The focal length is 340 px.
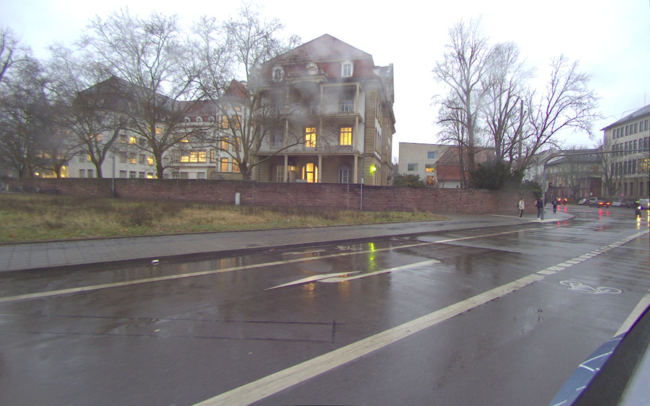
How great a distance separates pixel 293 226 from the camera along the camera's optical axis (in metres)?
13.9

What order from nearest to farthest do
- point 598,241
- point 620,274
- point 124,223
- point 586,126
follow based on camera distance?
point 620,274 → point 124,223 → point 598,241 → point 586,126

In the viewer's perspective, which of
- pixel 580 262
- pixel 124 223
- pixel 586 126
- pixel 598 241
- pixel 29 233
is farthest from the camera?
pixel 586 126

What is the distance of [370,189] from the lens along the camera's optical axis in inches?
1180

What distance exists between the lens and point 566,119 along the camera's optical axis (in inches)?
1241

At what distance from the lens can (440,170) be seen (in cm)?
6755

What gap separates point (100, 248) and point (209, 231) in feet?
12.0

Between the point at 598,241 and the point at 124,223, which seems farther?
the point at 598,241

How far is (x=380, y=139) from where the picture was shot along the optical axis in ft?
169

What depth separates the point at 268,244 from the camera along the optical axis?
32.2 feet

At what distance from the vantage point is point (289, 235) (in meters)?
11.5

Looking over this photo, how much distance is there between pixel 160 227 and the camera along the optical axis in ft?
37.5

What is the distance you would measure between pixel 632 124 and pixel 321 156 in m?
80.6

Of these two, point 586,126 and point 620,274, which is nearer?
point 620,274

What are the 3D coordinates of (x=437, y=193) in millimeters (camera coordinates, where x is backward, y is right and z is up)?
(-30242, 10494, 532)

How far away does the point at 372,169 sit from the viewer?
4220 cm

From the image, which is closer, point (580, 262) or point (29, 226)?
point (580, 262)

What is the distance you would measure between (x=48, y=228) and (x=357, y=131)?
3331 cm

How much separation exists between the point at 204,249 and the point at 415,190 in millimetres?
24430

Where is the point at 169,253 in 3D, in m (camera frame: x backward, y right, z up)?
(-8.05, -3.61, -1.26)

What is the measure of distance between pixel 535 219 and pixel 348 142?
23067 millimetres

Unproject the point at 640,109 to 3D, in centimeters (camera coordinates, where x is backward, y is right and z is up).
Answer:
(-7893, 7512, 2032)

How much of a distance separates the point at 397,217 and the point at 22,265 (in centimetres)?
1684
